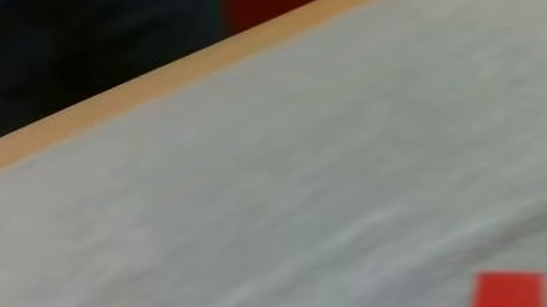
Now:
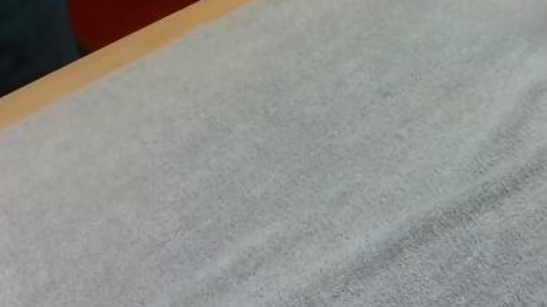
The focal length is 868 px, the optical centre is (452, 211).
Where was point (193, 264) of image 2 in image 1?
[319, 235]
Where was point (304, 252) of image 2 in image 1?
[425, 231]
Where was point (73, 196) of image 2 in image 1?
[216, 165]
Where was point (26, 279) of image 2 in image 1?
[168, 238]
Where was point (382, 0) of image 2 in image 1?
out of view
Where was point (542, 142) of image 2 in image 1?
out of view
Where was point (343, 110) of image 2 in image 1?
[473, 98]
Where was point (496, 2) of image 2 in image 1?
out of view
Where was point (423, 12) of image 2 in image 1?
out of view
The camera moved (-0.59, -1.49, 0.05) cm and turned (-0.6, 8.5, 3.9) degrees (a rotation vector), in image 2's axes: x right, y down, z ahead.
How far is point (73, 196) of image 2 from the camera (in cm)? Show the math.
Match in image 1: (216, 165)
Lens distortion: small
Without the rotation = (216, 165) rotated by (0.6, -8.5, -3.9) degrees = (68, 175)
Disparity in y = 175 − 196 = -21 px
Pixels from centre = 175 − 211 = -36 px
Depth = (focal length × move down − pixels from centre × move ahead) ÷ disparity = (868 × (-1.49) − (-36) × 0.05) ÷ (-21) = (-1293.32 − (-1.8)) ÷ (-21) = -1291.52 ÷ (-21) = 61.5 cm
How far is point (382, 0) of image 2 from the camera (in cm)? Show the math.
Match in image 1: out of view, so can't triangulate
Depth ≈ 77.7 cm
